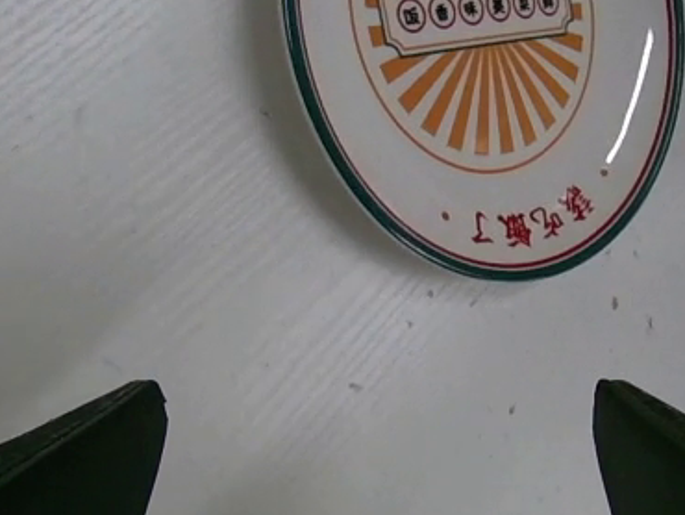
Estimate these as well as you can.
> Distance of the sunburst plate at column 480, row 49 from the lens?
26.0 cm from the camera.
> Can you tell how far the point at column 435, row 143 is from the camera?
25.3 cm, roughly.
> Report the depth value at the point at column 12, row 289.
That's 19.6 cm.
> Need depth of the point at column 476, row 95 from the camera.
I'd say 26.0 cm.
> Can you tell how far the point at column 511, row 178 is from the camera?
Somewhere near 27.0 cm.
